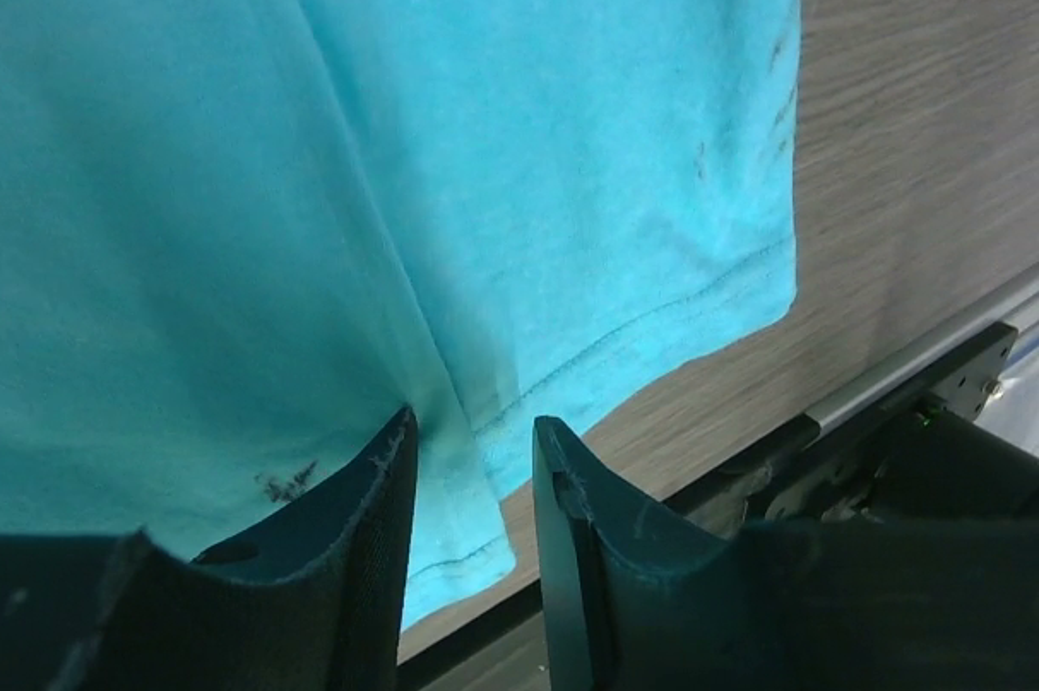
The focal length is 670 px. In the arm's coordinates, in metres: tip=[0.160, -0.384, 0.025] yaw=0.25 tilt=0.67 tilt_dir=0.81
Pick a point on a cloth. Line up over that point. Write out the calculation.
Cloth: pixel (288, 185)
Going straight down, the gripper lands at: (455, 403)
Error right in the picture: about -0.031 m
Error up in the picture: about 0.057 m
Picture right, in the arm's axes = (cos(yaw), sin(yaw)) = (cos(0.25), sin(0.25)) = (0.969, 0.247)
Picture up, in the arm's axes = (-sin(yaw), cos(yaw)) = (-0.247, 0.969)
Move = error right * picture right + error up * picture up = -0.031 * (0.969, 0.247) + 0.057 * (-0.247, 0.969) = (-0.044, 0.048) m
Goal = tip + move = (0.160, -0.384) + (-0.044, 0.048) = (0.116, -0.336) m
Length of the move = sqrt((-0.044)^2 + 0.048^2) = 0.065 m
Lined up before moving (within 0.02 m)? 0.065 >= 0.02, so no
